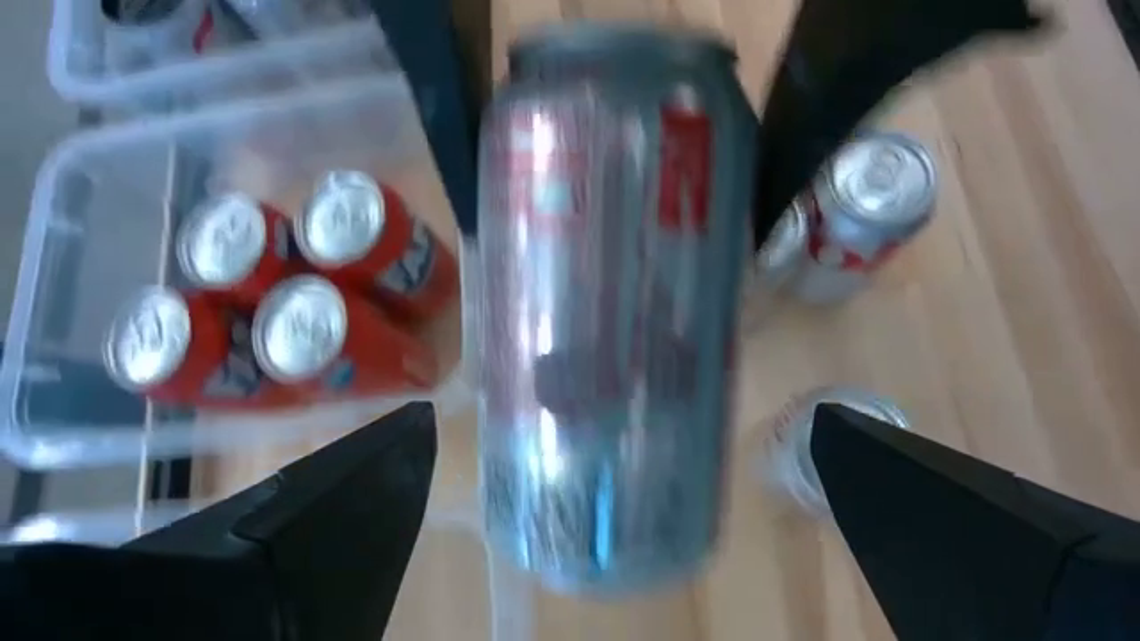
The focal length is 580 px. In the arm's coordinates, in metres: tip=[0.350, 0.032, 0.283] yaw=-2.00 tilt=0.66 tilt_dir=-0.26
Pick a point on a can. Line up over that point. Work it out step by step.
Can: at (606, 303)
Going straight down, the gripper lands at: (631, 435)
Gap right in the image ≈ -0.003 m
Gap up in the image ≈ 0.026 m
Image right, in the arm's axes = (cos(yaw), sin(yaw)) = (cos(-2.00), sin(-2.00)) = (-0.416, -0.909)
Image up, in the arm's axes = (-sin(yaw), cos(yaw)) = (0.909, -0.416)
Move = gap right · image right + gap up · image up = -0.003 · (-0.416, -0.909) + 0.026 · (0.909, -0.416) = (0.025, -0.008) m
Target = tip + move = (0.350, 0.032) + (0.025, -0.008) = (0.375, 0.024) m
Distance to move = √(0.025² + (-0.008)²) = 0.026 m
Already lined up (within 0.02 m)? 0.026 ≥ 0.02, so no
